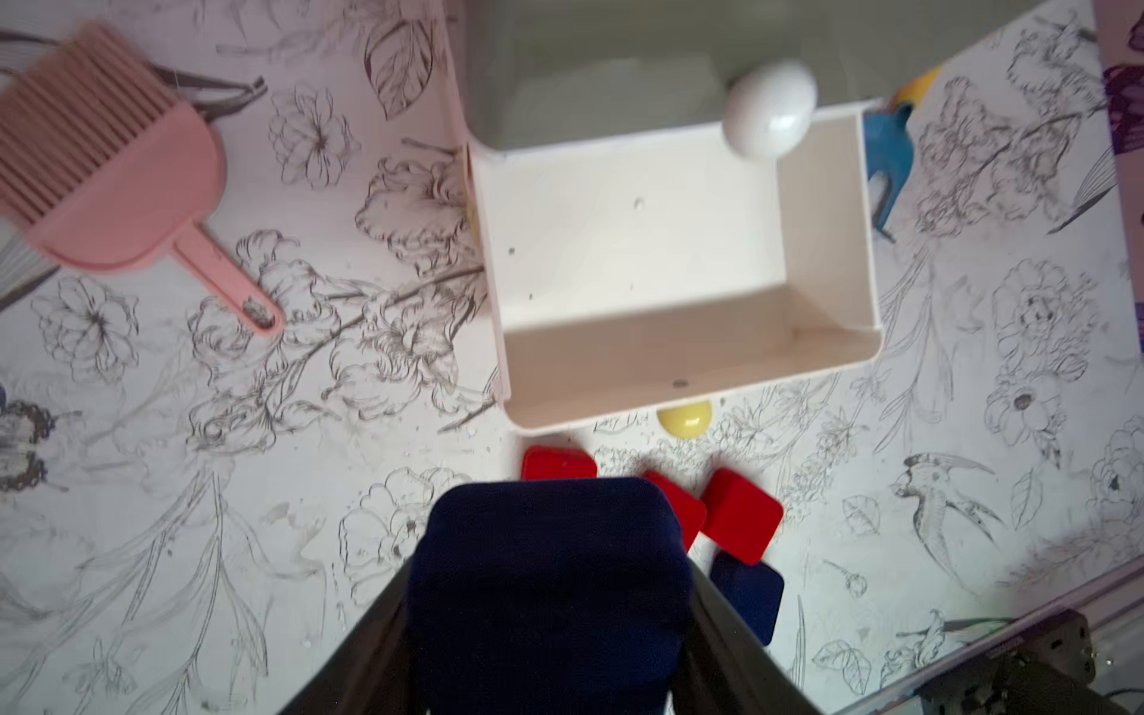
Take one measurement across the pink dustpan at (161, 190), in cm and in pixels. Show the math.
Physical size ~ 11.0 cm
Edges: (87, 271), (215, 134)
Apparent size = sqrt((215 - 87)**2 + (271 - 134)**2) = 187 px
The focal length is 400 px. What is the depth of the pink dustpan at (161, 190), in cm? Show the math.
Depth = focal length * physical size / apparent size = 400 * 11.0 / 187 = 23.5 cm
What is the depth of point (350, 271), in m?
0.277
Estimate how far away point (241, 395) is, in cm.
26.7
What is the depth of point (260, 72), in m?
0.264
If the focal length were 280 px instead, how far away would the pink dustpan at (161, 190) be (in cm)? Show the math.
Depth = focal length * physical size / apparent size = 280 * 11.0 / 187 = 16.5 cm
